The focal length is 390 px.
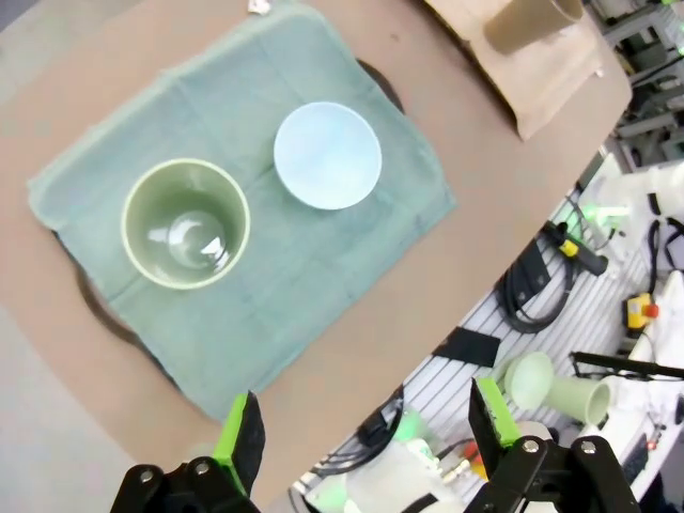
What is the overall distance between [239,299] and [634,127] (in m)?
2.474

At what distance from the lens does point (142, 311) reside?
0.369 metres

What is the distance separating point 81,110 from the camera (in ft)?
1.158

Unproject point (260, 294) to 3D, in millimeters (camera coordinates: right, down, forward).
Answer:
(-87, 34, 409)

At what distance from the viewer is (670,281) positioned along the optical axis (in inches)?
32.91

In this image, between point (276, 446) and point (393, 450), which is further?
point (393, 450)

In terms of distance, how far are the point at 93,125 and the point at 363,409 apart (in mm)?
467

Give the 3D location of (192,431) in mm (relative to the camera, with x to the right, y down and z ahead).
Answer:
(-169, 191, 390)

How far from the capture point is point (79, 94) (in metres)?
0.351

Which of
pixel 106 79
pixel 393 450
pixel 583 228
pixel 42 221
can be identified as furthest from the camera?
pixel 583 228

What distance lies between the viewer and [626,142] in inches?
80.11

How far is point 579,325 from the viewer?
774 mm

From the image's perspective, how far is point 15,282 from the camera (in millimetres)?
327

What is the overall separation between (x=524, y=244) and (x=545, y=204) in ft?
0.276

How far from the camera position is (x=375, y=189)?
45.0 cm

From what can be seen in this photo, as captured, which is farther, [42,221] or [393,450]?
[393,450]

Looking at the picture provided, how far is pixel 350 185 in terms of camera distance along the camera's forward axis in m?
0.391

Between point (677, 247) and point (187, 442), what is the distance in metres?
2.383

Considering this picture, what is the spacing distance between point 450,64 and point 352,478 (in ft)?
2.165

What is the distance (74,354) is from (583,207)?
98.5 cm

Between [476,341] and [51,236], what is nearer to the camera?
[51,236]

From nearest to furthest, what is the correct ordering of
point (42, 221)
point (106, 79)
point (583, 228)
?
point (42, 221)
point (106, 79)
point (583, 228)

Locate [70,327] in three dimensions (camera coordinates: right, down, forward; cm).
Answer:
(-29.7, 7.1, 34.9)
